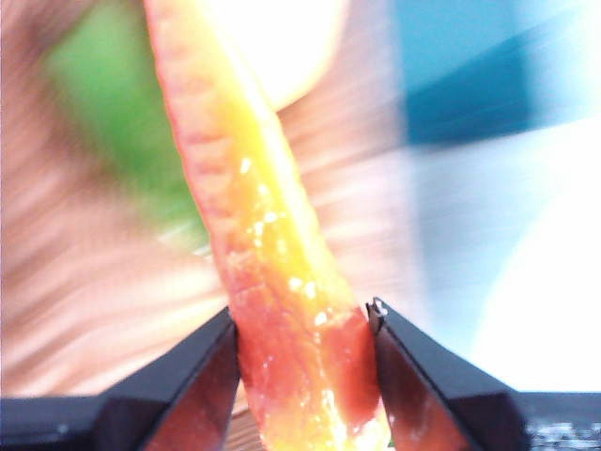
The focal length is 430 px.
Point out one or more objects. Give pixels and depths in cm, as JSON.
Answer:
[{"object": "carrot", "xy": [268, 264], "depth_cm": 11.0}]

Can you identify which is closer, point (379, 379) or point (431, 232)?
point (379, 379)

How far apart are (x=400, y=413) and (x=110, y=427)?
0.215 ft

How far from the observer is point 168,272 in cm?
24.9

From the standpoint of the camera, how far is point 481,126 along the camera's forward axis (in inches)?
14.97

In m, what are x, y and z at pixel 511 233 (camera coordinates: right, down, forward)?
(0.182, 0.007, 0.384)

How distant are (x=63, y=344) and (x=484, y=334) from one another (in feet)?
1.011

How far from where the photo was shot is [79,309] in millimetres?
229

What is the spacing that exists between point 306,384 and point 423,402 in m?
0.030

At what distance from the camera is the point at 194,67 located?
0.114 m

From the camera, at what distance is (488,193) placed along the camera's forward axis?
37.7 centimetres

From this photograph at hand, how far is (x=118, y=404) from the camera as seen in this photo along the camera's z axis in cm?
7.0

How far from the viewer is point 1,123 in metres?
0.220

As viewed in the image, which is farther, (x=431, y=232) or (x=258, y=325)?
(x=431, y=232)

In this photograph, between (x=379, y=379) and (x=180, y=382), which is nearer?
(x=180, y=382)

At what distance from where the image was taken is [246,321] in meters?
0.112

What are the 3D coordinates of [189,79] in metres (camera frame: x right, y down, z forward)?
(-0.032, -0.039, 0.115)

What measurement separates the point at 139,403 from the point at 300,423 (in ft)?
0.143
